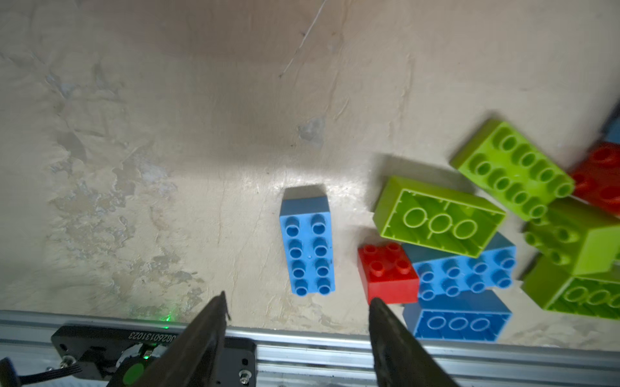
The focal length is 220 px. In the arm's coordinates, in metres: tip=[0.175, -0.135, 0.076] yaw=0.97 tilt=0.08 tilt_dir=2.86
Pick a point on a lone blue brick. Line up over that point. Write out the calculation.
Lone blue brick: pixel (307, 248)
Where the gripper would land: (297, 243)
Gap right in the picture ≈ 0.007 m
Gap up in the picture ≈ -0.006 m
Picture right, in the arm's axes = (cos(yaw), sin(yaw)) = (cos(0.97), sin(0.97)) = (0.565, 0.825)
Picture up, in the arm's axes = (-sin(yaw), cos(yaw)) = (-0.825, 0.565)
Move = gap right × picture right + gap up × picture up = 0.007 × (0.565, 0.825) + (-0.006) × (-0.825, 0.565) = (0.009, 0.002) m
New position = tip + move = (0.175, -0.135) + (0.009, 0.002) = (0.184, -0.133) m
Distance to move = √(0.009² + 0.002²) = 0.009 m
Lined up to begin with (within 0.02 m)? 0.009 < 0.02, so yes
